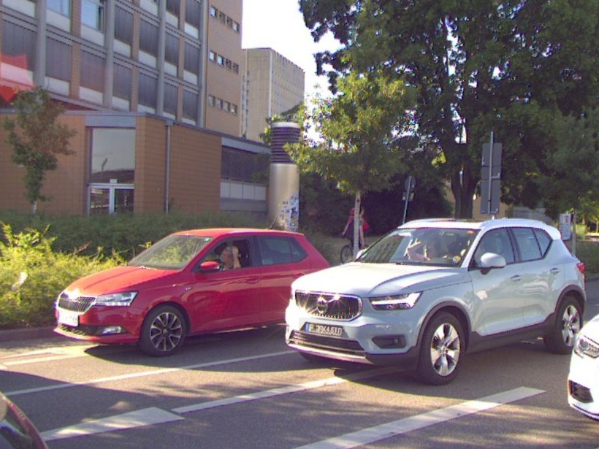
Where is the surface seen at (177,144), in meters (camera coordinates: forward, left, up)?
(29.41, 4.93, 3.15)

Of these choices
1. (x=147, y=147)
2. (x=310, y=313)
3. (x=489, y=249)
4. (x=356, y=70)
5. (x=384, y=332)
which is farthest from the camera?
(x=147, y=147)

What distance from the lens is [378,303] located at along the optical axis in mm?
6947

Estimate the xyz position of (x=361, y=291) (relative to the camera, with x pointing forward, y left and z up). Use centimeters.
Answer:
(690, -60, -62)

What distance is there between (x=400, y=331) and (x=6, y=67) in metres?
35.6

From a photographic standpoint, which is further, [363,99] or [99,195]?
[99,195]

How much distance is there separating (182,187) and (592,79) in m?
19.2

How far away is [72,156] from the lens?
1090 inches

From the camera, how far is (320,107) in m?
15.5

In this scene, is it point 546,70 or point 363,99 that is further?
point 546,70

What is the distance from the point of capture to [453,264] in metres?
7.54

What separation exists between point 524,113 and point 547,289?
77.9ft

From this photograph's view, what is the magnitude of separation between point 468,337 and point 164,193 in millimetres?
22504

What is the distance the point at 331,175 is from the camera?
52.5 feet

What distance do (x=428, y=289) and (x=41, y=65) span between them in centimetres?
3685

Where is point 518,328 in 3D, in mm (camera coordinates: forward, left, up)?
(8089, -2425, -1115)

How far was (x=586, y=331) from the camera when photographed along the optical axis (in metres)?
5.51

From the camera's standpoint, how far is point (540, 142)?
37077mm

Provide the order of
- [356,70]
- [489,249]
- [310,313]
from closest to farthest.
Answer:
[310,313] < [489,249] < [356,70]

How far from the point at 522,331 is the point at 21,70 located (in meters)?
36.0

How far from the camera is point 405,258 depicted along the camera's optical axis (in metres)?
7.80

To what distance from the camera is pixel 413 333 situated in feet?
22.4
